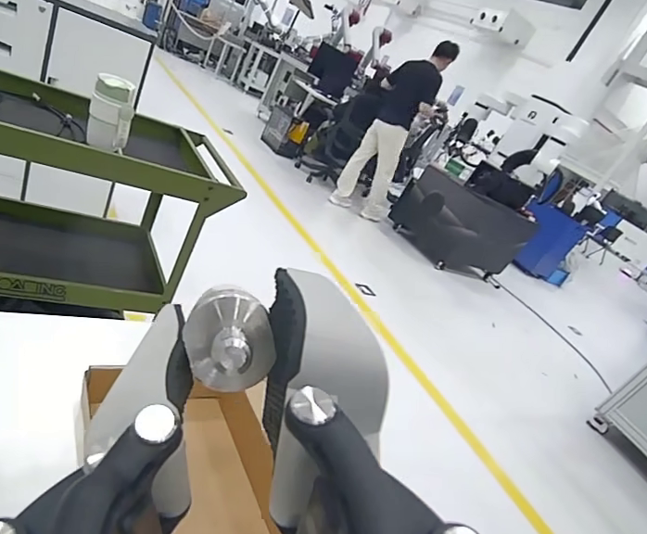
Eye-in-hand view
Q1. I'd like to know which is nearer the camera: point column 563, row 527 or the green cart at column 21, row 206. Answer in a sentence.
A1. Of point column 563, row 527 and the green cart at column 21, row 206, the lower depth value goes to the green cart at column 21, row 206.

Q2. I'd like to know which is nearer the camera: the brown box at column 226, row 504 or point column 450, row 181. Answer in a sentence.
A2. Of the brown box at column 226, row 504 and point column 450, row 181, the lower depth value goes to the brown box at column 226, row 504.

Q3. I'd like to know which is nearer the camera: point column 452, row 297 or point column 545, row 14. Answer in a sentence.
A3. Of point column 452, row 297 and point column 545, row 14, the lower depth value goes to point column 452, row 297.

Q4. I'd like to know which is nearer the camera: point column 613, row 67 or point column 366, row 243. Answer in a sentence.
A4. Of point column 613, row 67 and point column 366, row 243, the lower depth value goes to point column 366, row 243.

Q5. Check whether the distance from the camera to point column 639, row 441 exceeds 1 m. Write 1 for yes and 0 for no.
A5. 1

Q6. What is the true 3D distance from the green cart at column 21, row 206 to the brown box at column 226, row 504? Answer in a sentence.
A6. As the crow flies, the green cart at column 21, row 206 to the brown box at column 226, row 504 is 1.0 m.

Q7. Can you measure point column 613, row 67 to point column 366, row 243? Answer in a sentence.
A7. distance from point column 613, row 67 to point column 366, row 243 is roughly 5.2 m

